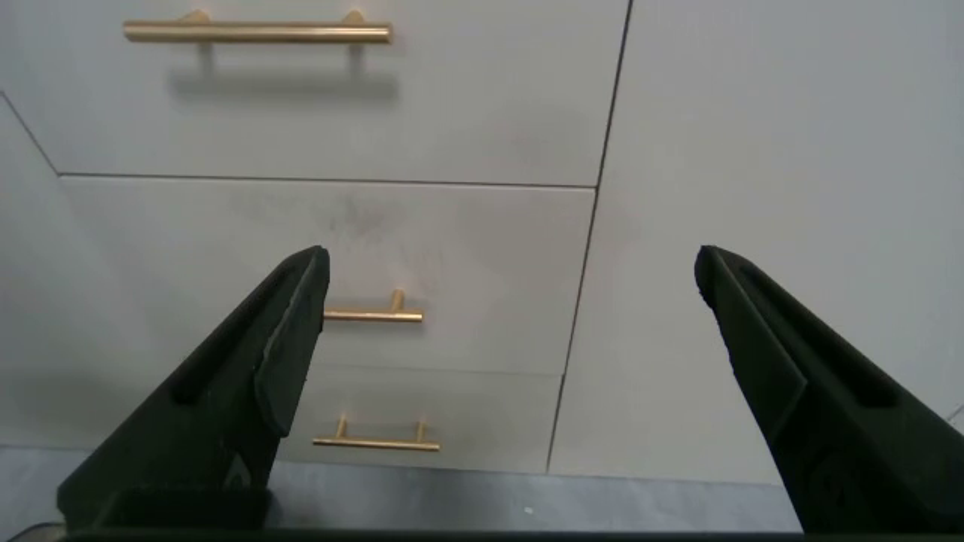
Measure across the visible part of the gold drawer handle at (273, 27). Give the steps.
Real size ≈ 13.3 cm
Endpoints: (124, 27), (390, 27)
Size in the image = 390 − 124 = 266 px
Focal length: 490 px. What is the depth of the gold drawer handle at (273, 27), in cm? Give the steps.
Depth = focal length × real size ÷ size in the image = 490 × 13.3 ÷ 266 = 24.5 cm
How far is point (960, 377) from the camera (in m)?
0.478
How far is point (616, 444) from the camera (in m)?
0.573
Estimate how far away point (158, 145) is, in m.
0.316
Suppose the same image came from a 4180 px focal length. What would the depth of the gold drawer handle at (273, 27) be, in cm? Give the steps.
Depth = focal length × real size ÷ size in the image = 4180 × 13.3 ÷ 266 = 209.0 cm
